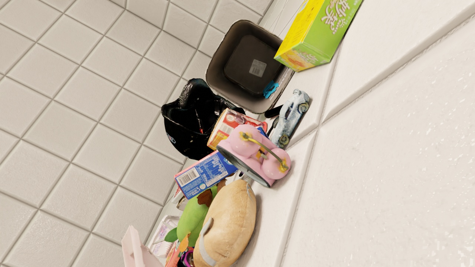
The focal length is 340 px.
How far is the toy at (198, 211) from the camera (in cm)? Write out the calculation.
Edge pixels: (225, 178), (179, 248)
Physical size ≈ 19.8 cm
Apparent size = √((225 − 179)² + (248 − 178)²) = 84 px
Depth = focal length × physical size / apparent size = 340 × 19.8 / 84 = 80.1 cm
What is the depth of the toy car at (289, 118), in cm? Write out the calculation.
Edge pixels: (305, 92), (274, 144)
Physical size ≈ 11.4 cm
Apparent size = √((305 − 274)² + (144 − 92)²) = 61 px
Depth = focal length × physical size / apparent size = 340 × 11.4 / 61 = 63.5 cm
